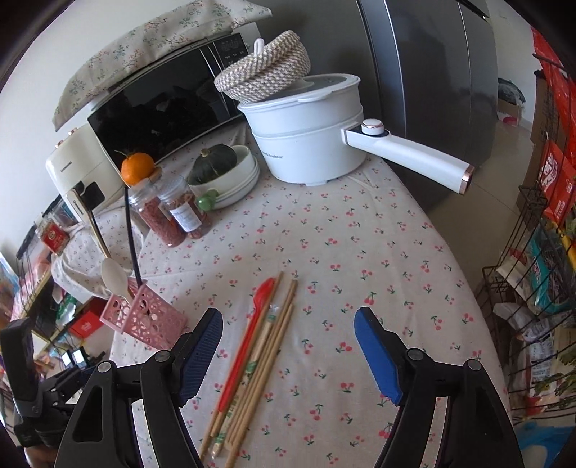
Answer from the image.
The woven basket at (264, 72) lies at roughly 25.1 centimeters from the camera.
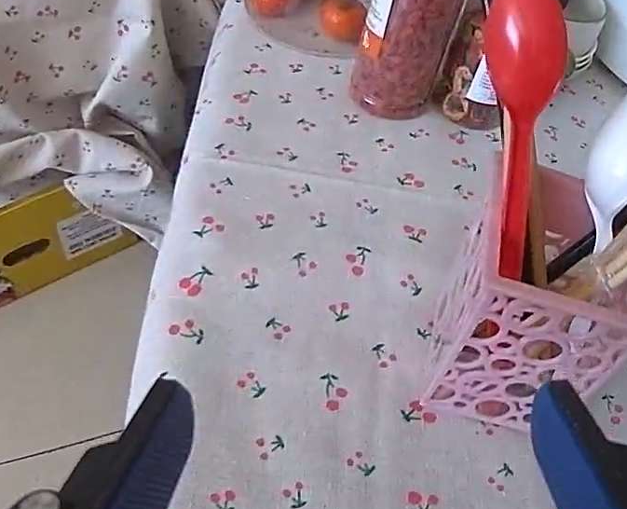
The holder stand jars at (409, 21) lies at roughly 32.9 centimeters from the camera.
